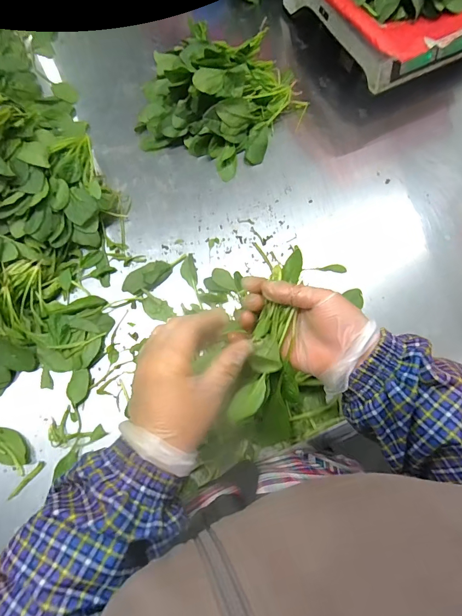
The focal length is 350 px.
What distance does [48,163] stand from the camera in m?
0.51

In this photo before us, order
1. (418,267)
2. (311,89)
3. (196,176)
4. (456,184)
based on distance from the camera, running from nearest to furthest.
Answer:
(196,176), (311,89), (456,184), (418,267)

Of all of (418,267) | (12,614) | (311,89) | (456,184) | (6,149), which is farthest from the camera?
(418,267)

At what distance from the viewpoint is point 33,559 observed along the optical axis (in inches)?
9.45

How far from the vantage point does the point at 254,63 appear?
63.5cm

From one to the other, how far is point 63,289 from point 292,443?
0.39m

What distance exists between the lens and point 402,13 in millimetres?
553

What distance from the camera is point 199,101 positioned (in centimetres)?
56.5

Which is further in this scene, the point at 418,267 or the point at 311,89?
the point at 418,267

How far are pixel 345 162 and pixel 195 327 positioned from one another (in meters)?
0.48

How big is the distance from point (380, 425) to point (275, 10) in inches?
33.86

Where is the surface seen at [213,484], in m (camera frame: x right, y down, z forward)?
(-0.018, 0.180, 0.358)

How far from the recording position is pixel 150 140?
24.24 inches

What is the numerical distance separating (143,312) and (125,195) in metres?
0.21

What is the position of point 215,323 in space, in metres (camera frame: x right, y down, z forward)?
(-0.014, 0.013, 0.312)

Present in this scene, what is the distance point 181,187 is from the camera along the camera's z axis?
589mm

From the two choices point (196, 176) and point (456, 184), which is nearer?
point (196, 176)

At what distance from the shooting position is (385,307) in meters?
2.32

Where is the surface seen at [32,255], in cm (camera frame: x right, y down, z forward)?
(-28.8, -7.6, 50.8)

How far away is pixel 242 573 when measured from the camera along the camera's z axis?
0.18m

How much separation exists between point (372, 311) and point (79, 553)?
239.7 cm

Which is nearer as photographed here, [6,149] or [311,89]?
[6,149]

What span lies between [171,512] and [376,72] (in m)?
0.70
